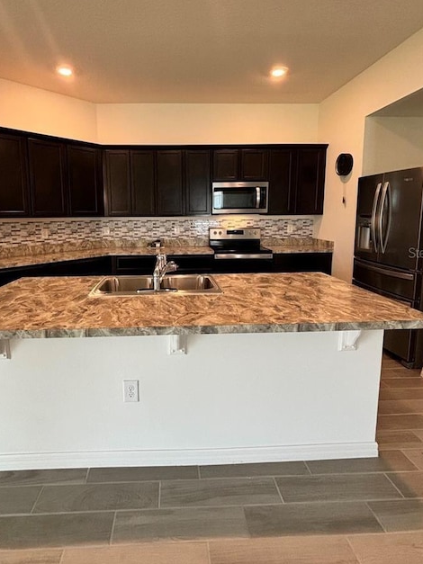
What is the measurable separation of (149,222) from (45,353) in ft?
10.3

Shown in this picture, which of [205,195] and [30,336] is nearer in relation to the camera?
[30,336]

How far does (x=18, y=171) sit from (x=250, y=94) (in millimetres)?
2968

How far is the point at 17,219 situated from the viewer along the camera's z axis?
11.8 ft

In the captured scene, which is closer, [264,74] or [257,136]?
[264,74]

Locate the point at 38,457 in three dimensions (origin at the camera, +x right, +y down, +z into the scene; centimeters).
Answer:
(-96, 95, 180)

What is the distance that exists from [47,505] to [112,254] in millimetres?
2974

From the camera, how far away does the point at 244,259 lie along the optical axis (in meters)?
4.30

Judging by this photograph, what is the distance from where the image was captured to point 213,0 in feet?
6.97

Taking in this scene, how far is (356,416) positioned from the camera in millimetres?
1998

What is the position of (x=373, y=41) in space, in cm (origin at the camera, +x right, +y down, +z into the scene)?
(140, -211, 283)

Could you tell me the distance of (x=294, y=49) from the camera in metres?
2.88

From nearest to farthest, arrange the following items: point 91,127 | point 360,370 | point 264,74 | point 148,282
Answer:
1. point 360,370
2. point 148,282
3. point 264,74
4. point 91,127

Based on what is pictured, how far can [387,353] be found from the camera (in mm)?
3432

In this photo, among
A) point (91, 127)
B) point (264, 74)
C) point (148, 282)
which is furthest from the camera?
point (91, 127)

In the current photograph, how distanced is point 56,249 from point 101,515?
338 centimetres

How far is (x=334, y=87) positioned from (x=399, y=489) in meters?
4.04

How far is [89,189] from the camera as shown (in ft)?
13.3

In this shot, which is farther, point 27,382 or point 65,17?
point 65,17

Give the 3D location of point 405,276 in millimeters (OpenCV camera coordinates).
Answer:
(1664, -68, 3037)

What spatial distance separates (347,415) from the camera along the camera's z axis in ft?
6.53

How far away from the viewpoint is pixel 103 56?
9.27ft

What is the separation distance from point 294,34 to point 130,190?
101 inches
